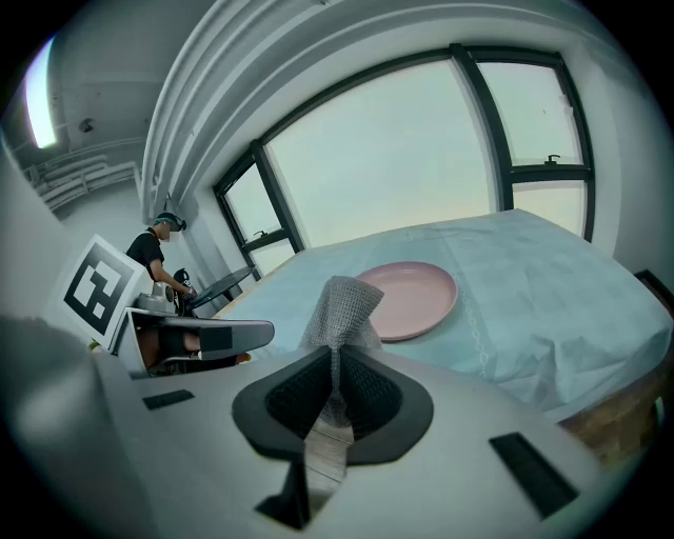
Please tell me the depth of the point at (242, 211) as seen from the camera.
168.4 centimetres
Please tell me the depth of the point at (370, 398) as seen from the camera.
6.9 centimetres
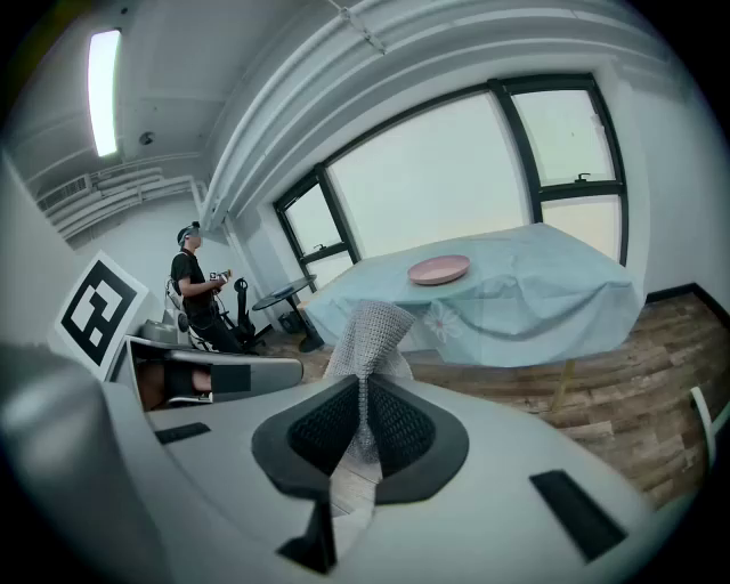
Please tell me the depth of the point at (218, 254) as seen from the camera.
224.8 centimetres
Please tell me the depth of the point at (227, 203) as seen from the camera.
173.0 centimetres
